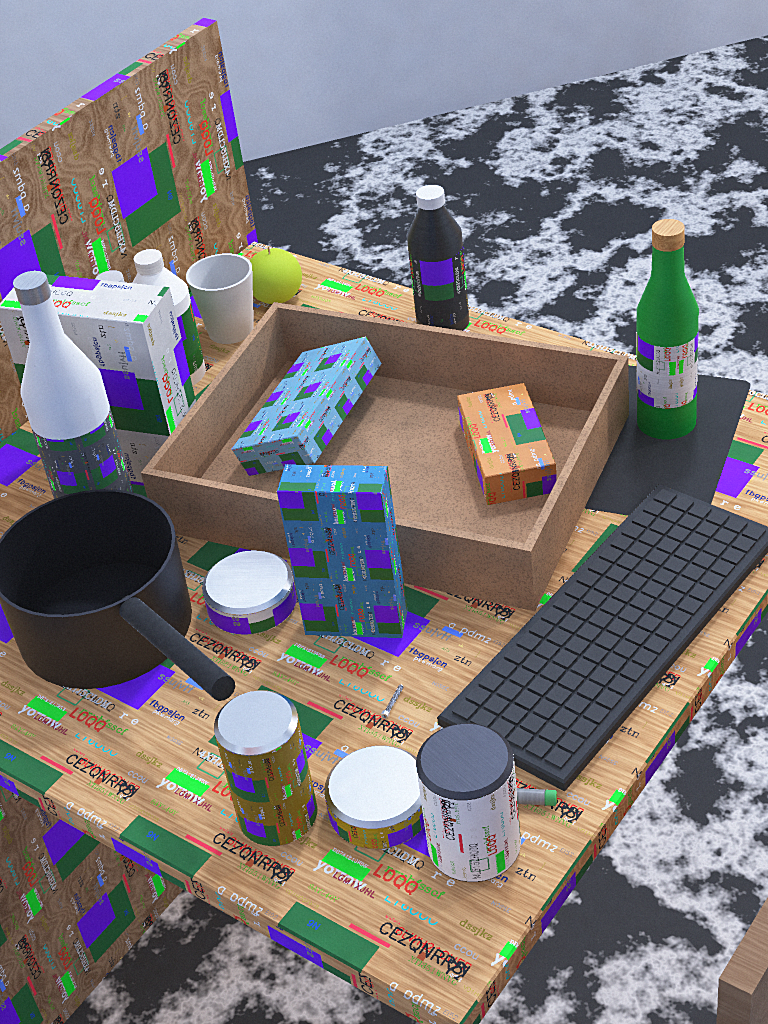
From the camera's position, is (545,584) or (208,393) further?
(208,393)

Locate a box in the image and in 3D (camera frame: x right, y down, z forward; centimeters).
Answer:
(506, 444), at (12.1, -6.7, 160.2)

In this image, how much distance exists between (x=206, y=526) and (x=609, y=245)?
215.0 cm

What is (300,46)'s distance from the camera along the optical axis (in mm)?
3858

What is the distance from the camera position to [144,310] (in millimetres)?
1543

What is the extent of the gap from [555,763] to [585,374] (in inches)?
19.09

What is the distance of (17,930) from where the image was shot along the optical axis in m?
2.075

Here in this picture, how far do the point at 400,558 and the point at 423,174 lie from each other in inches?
100.43

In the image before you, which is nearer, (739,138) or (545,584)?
(545,584)

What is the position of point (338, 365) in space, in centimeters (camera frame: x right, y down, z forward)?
(-4.7, -15.3, 168.8)

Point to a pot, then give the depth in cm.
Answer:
[95,572], 158.0 cm

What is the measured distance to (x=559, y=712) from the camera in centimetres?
136.5

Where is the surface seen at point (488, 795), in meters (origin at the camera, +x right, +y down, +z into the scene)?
(0.077, 0.209, 1.197)

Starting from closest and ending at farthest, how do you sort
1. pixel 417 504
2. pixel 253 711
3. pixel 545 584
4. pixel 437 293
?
pixel 253 711 < pixel 545 584 < pixel 417 504 < pixel 437 293

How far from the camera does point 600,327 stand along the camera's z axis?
331.8 cm

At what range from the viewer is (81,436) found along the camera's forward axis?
150.6 cm

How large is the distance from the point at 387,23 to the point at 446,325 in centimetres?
228.9

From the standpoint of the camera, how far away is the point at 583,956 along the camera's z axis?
2.221m

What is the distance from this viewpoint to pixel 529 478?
1.579m
